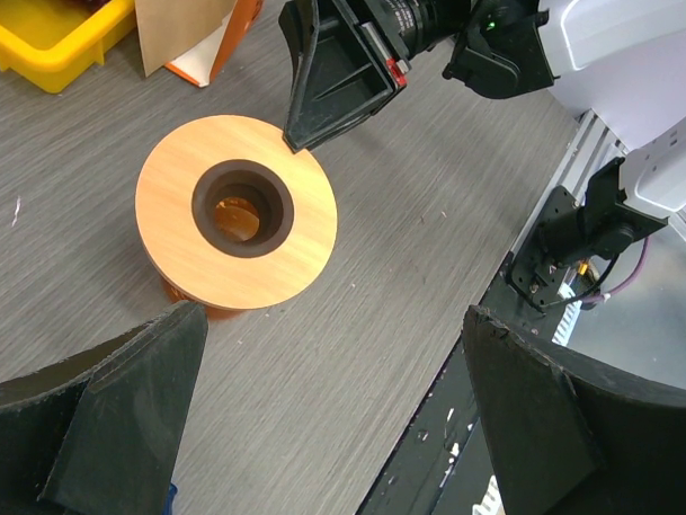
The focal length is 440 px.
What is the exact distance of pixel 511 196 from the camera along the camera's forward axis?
0.595 m

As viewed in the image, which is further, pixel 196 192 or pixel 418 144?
pixel 418 144

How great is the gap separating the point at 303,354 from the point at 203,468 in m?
0.122

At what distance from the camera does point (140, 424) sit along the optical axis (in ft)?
0.327

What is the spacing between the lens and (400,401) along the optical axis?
17.05 inches

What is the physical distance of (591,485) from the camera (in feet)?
0.244

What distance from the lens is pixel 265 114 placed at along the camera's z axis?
1.528 ft

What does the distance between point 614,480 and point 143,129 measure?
433 mm

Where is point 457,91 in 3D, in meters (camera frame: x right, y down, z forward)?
(0.160, -0.230, 0.613)

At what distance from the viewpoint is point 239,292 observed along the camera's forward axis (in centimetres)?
25.3

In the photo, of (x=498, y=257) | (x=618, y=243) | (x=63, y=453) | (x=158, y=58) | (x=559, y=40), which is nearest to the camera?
(x=63, y=453)

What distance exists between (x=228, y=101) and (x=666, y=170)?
429 mm

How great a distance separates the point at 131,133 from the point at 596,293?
1.960ft

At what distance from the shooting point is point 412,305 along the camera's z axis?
472mm

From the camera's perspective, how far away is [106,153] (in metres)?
0.383

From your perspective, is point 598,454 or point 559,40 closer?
point 598,454

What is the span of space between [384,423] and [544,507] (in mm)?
344

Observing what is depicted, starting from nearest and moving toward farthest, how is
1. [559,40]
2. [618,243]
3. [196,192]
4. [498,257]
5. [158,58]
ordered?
[196,192], [559,40], [158,58], [618,243], [498,257]

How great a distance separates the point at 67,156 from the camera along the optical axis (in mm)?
369

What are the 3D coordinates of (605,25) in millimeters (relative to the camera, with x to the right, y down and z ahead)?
(186, -164, 309)

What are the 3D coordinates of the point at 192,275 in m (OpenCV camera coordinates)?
(-0.084, 0.010, 0.245)

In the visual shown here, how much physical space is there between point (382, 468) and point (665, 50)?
69.5 centimetres
